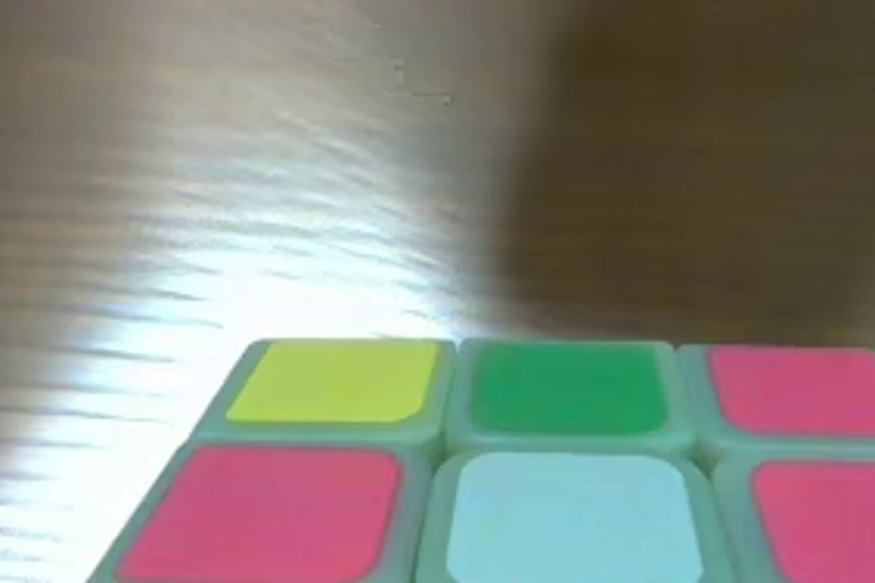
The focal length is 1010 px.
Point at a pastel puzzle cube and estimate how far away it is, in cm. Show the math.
Location: (271, 531)
Opposite edges: (125, 528), (413, 550)
Size in the image = √((413 - 125)² + (550 - 528)²) = 289 px
Actual size ≈ 2.2 cm
Distance = focal length × actual size / size in the image = 1010 × 2.2 / 289 = 7.7 cm
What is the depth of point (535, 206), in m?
0.148
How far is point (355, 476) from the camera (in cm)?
8.2
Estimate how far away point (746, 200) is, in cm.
14.7
